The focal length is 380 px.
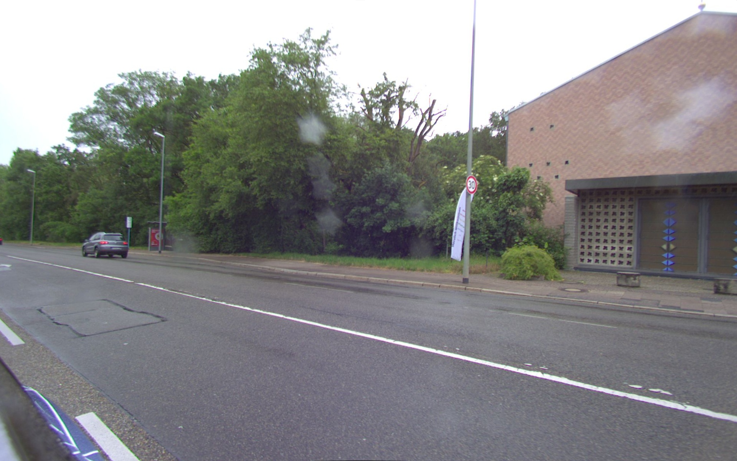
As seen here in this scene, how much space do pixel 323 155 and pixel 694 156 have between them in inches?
721

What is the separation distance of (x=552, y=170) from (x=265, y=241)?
19.6 m

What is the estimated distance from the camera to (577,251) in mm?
17386

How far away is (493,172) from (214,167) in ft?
63.4

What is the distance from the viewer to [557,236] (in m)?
17.3

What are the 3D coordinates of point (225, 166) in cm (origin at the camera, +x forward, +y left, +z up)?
(3043, 1089, 480)

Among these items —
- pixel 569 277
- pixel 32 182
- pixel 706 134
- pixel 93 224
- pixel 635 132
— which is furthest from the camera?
pixel 32 182

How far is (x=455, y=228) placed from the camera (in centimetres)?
1844

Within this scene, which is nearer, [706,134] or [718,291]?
[718,291]

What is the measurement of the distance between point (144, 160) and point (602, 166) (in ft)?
136

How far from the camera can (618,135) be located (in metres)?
20.0

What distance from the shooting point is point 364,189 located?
20.4m

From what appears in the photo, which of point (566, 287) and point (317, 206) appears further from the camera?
point (317, 206)

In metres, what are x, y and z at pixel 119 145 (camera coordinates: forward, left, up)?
(48.82, 30.97, 10.32)

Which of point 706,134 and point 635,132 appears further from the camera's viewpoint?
point 635,132

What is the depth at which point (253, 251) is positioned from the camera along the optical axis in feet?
99.5

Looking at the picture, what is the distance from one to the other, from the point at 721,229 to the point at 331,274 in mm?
15525

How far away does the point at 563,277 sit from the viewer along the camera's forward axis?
1337 cm

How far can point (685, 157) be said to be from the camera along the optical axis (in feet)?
60.1

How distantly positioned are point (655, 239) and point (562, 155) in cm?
719

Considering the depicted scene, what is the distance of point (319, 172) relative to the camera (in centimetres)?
2213

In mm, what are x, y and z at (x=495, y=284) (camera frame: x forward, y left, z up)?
(12766, -4434, -1782)

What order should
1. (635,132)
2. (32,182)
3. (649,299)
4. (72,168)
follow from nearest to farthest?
(649,299) → (635,132) → (72,168) → (32,182)
